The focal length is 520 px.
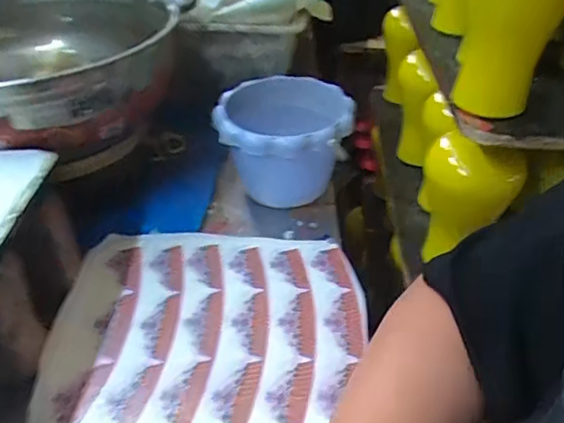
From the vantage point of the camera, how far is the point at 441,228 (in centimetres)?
62.6

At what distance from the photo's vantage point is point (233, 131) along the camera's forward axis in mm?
564

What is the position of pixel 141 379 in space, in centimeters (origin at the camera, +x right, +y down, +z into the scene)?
(-12.1, 14.5, 44.9)

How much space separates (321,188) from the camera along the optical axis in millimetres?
624

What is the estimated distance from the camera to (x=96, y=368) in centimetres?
45.8

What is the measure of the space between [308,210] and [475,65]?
0.246 m

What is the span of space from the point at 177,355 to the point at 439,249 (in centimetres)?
34.3

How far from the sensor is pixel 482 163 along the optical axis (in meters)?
0.554

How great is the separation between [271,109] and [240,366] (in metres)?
0.350

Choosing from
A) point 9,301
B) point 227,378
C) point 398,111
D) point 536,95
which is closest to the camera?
point 9,301

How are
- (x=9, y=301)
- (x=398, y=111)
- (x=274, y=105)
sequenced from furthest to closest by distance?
(x=398, y=111) > (x=274, y=105) > (x=9, y=301)

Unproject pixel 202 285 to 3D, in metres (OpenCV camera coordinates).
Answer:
(-0.082, 0.075, 0.535)

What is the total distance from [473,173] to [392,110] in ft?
2.112

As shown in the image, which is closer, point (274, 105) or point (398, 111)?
point (274, 105)

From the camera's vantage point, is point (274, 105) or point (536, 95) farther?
point (274, 105)

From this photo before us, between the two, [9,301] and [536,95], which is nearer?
[9,301]

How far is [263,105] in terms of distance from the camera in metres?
0.679

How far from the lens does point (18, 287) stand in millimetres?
415

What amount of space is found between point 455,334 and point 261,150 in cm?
31.7

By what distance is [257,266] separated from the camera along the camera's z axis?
556 mm

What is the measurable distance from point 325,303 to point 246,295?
79mm

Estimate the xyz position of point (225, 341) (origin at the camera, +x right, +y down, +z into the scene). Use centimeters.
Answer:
(-5.2, 12.0, 48.0)

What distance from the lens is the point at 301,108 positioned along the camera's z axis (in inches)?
26.56
